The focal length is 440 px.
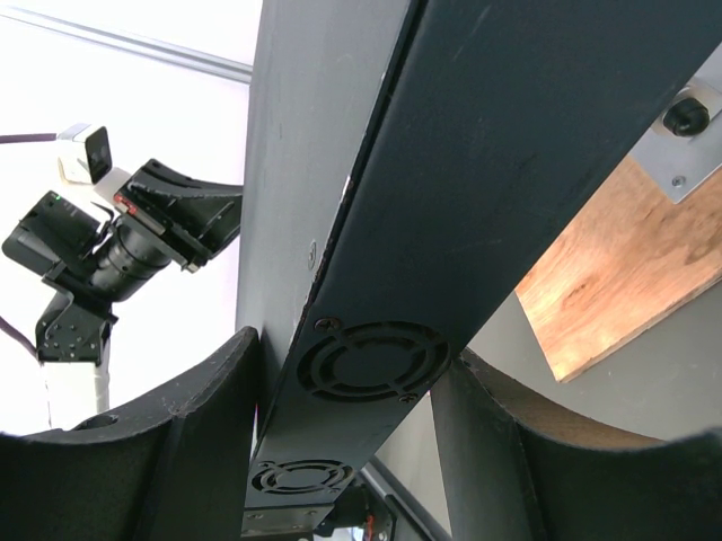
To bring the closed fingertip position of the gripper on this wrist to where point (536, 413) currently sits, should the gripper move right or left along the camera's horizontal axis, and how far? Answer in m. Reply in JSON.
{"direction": "right", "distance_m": 0.035}

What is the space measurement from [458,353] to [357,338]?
28mm

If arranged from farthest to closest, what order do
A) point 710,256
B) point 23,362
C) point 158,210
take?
point 23,362
point 158,210
point 710,256

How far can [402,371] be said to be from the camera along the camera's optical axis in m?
0.115

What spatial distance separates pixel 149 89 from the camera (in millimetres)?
867

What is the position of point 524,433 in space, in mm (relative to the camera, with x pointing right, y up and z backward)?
(24, -24, -66)

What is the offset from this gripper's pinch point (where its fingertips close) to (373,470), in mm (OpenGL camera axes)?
(25, -308, -585)

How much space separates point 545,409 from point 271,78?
0.206 meters

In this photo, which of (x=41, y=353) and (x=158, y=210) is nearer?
(x=158, y=210)

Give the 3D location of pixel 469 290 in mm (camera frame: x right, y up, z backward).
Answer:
(23, -3, -93)

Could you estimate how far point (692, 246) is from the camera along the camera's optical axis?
1.019 ft

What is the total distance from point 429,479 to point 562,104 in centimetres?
61.9

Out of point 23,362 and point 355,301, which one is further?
point 23,362

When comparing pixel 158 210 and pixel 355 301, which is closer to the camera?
pixel 355 301

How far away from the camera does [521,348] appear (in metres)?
0.466

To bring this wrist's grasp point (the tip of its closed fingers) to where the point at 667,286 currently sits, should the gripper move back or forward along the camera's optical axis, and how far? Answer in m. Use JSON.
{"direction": "forward", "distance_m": 0.175}

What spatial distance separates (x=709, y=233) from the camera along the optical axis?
0.989 feet

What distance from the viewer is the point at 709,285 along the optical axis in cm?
30.3

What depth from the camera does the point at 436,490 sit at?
0.582 m

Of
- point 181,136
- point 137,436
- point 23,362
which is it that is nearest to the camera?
point 137,436

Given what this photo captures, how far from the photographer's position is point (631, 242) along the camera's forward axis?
1.161 feet

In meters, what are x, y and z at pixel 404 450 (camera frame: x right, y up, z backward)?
(0.066, -0.267, -0.668)

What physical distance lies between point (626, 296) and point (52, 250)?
1.654 ft

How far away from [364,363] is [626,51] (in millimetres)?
80

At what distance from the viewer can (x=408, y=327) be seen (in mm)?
100

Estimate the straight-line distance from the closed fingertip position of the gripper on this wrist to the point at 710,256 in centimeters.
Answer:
28.8

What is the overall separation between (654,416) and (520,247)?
0.330 meters
